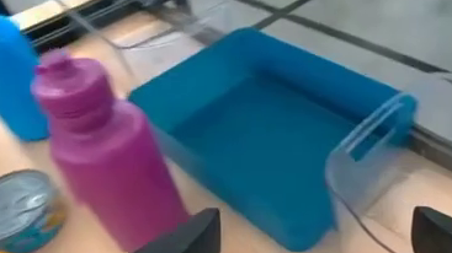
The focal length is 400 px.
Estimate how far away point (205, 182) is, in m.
0.400
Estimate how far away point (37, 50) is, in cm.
62.3
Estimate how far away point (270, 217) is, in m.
0.330
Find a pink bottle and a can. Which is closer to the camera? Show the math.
Pink bottle: pixel (106, 156), depth: about 27.8 cm
Can: pixel (12, 213), depth: about 37.9 cm
Comparison: 27.8 < 37.9
Closer: pink bottle
